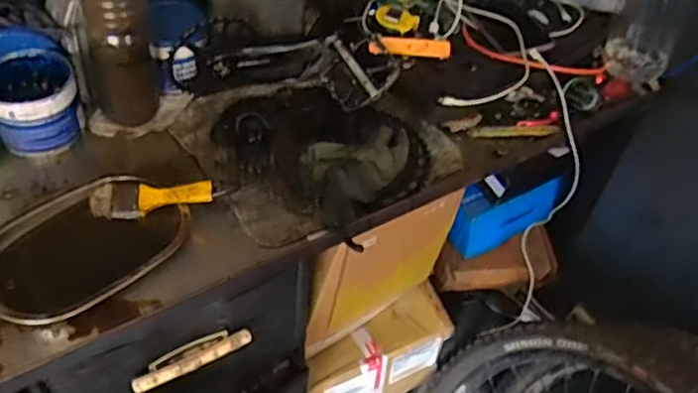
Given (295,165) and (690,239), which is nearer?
(295,165)

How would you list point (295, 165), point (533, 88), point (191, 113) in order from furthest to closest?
point (533, 88), point (191, 113), point (295, 165)

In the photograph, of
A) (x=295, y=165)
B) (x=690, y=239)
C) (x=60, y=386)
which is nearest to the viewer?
(x=60, y=386)

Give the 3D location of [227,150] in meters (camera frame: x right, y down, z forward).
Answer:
(-0.153, -0.058, 0.825)

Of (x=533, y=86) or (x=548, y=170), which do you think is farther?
(x=548, y=170)

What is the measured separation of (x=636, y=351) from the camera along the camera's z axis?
39.91 inches

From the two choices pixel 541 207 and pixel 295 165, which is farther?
pixel 541 207

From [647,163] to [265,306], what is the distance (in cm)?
71.6

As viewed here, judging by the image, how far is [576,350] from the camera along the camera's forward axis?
1.076m

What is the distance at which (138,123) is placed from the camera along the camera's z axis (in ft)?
2.780

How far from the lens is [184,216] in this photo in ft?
2.399

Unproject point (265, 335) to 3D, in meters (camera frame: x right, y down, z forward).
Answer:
(-0.111, 0.184, 0.861)

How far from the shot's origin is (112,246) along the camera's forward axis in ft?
3.788

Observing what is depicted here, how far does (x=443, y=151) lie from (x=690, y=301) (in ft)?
2.019

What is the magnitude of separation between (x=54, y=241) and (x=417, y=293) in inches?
25.23

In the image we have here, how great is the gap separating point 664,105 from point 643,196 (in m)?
0.191

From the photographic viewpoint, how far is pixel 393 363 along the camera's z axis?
112.3 centimetres

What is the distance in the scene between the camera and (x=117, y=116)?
2.727 feet

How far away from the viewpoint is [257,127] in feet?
2.729

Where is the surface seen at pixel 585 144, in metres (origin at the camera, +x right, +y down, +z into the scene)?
(0.442, -0.097, 1.219)

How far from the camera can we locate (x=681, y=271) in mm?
1159

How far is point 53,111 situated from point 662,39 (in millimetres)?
827

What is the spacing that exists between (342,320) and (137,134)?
402 mm
